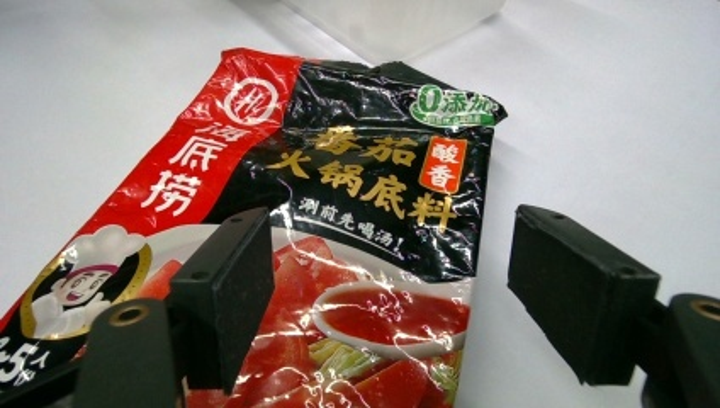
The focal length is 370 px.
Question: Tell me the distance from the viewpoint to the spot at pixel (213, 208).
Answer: approx. 5.3 in

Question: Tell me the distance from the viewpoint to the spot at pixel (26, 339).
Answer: approx. 4.0 in

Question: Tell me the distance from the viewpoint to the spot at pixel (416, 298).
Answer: approx. 4.8 in

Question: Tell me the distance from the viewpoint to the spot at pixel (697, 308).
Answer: approx. 2.4 in

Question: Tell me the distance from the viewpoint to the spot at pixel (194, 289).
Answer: approx. 2.5 in

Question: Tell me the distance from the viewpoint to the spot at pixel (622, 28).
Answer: approx. 11.1 in

